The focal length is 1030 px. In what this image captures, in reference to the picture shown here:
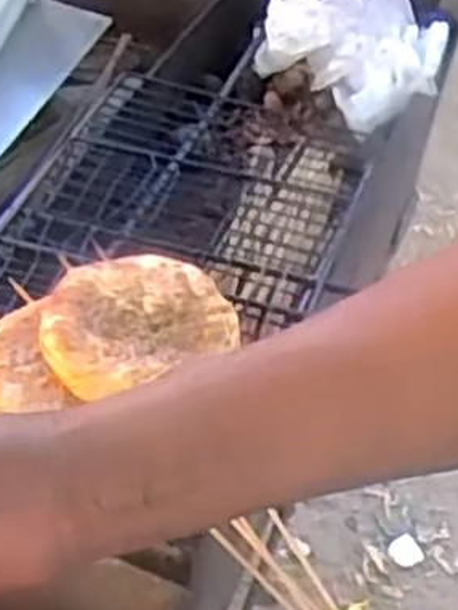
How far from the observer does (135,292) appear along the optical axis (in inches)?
23.30

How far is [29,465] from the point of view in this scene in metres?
0.325

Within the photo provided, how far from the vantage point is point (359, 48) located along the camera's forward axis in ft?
2.818

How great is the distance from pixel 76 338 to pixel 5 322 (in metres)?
0.053

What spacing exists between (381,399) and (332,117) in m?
0.540

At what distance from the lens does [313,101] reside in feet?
2.890

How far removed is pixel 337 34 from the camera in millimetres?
870

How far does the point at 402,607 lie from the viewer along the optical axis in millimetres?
1407

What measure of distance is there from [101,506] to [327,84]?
0.609 meters

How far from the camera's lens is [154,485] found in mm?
341

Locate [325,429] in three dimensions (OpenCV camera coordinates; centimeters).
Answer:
(3.3, 4.3, 35.5)

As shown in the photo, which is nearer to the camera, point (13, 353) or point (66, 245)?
point (13, 353)

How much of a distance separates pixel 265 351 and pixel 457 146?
180.3 centimetres

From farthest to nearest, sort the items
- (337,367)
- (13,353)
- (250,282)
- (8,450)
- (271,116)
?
(271,116) > (250,282) > (13,353) > (337,367) > (8,450)

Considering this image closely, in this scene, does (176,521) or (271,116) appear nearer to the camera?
(176,521)

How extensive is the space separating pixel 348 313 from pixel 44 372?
24.7 centimetres

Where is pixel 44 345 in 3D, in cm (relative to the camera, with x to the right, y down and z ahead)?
(-10.2, 2.2, 56.3)

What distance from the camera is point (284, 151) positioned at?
2.738ft

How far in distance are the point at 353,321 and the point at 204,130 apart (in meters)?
0.470

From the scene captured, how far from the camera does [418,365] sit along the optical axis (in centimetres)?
36.1

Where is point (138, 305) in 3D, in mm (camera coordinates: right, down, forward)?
(-52, 0, 586)

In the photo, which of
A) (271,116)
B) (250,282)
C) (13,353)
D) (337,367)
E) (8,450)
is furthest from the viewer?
(271,116)
